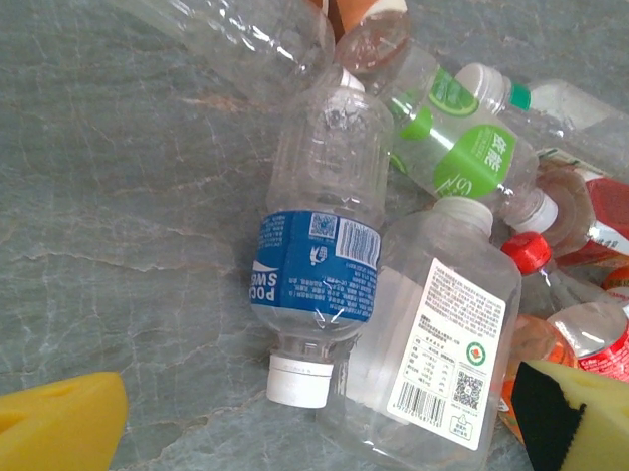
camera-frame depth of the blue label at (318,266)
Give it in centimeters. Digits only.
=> 17.8
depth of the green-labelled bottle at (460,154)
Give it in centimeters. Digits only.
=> 24.4
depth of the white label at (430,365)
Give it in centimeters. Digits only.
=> 20.4
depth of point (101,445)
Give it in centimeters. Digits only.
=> 8.5
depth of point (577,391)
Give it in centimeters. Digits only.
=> 7.3
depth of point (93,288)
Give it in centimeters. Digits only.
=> 19.4
